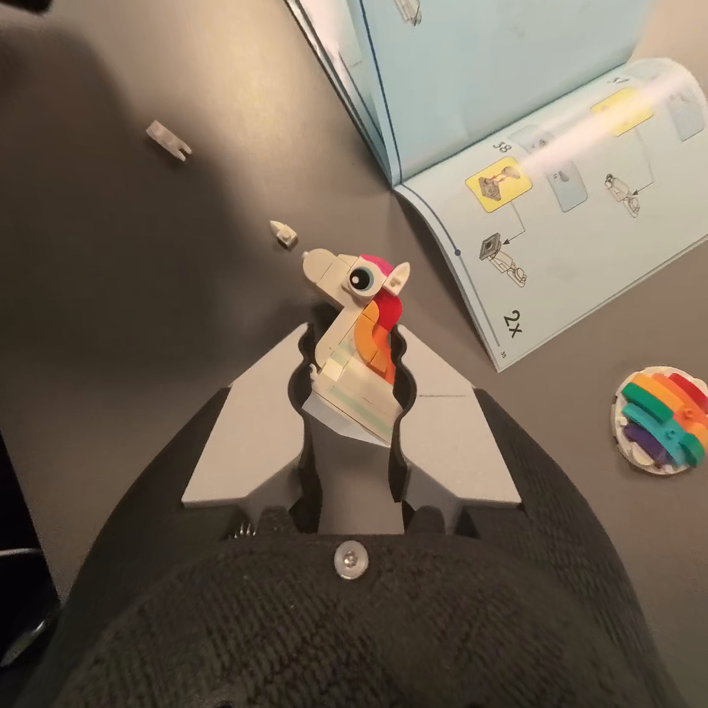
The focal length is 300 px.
distance to the spot at pixel (495,90) minus distance to the spot at pixel (620,651) (centimetres) = 11.6
Euclidean the spot at pixel (620,651)–the spot at pixel (474,287) (centimetres) = 14.3
distance from camera to the spot at pixel (662,83) (centimetres) = 16.4
the spot at pixel (274,297) range from camera (centimetres) = 16.2
distance the spot at pixel (274,297) to the spot at pixel (602,322) (centimetres) = 19.5
